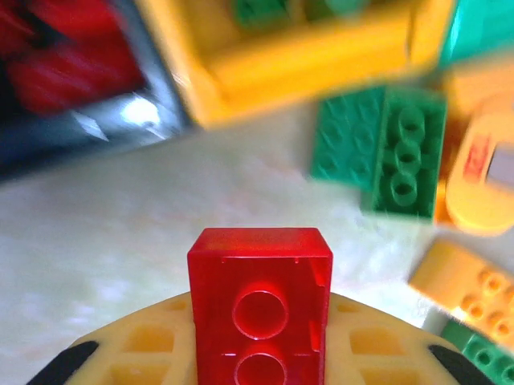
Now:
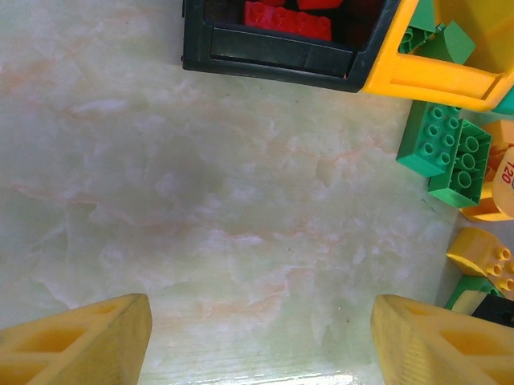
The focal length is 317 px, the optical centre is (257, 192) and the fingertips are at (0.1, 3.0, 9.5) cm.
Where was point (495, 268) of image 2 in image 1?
[473, 308]
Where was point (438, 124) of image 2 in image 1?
[342, 120]
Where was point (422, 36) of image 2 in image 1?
out of view
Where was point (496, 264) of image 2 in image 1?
[478, 300]
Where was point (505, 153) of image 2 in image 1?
[468, 126]
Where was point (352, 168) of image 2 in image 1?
[242, 215]
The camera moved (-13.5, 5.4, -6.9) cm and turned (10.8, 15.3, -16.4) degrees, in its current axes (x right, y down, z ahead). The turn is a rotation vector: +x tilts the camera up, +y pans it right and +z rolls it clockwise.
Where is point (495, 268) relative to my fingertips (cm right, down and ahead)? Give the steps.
In image 1: (473, 308)
Lens distortion: small
Corrected for the turn = (473, 308) rotated by (-10.8, -15.3, 16.4) degrees = (335, 407)
Parallax in x = 335 - 495 = -160 px
Pixels from centre = 335 - 257 = 78 px
Depth = (focal length * move right - pixels from centre * move ahead) / parallax = (317 * (-13.5) - 78 * (-6.9)) / (-160) = (-4279.5 - (-538.2)) / (-160) = -3741.3 / (-160) = 23.4 cm
Right of the camera ≈ 17.8 cm
Down from the camera ≈ 5.7 cm
Offset = (right, down, depth) - fingertips = (17.8, 5.7, 23.4) - (0.1, 3.0, 9.5) = (17.7, 2.7, 13.9) cm
Would the fingertips close on that exact spot? no
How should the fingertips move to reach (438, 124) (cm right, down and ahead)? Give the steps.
In image 1: (342, 120)
Lens distortion: small
Corrected for the turn = (342, 120) rotated by (-10.8, -15.3, 16.4) degrees = (263, 196)
Parallax in x = 263 - 438 = -175 px
Pixels from centre = 263 - 257 = 6 px
Depth = (focal length * move right - pixels from centre * move ahead) / parallax = (317 * (-13.5) - 6 * (-6.9)) / (-175) = (-4279.5 - (-41.4)) / (-175) = -4238.1 / (-175) = 24.2 cm
Right of the camera ≈ 14.0 cm
Down from the camera ≈ -5.2 cm
Offset = (right, down, depth) - fingertips = (14.0, -5.2, 24.2) - (0.1, 3.0, 9.5) = (13.9, -8.2, 14.7) cm
Would the fingertips close on that exact spot? no
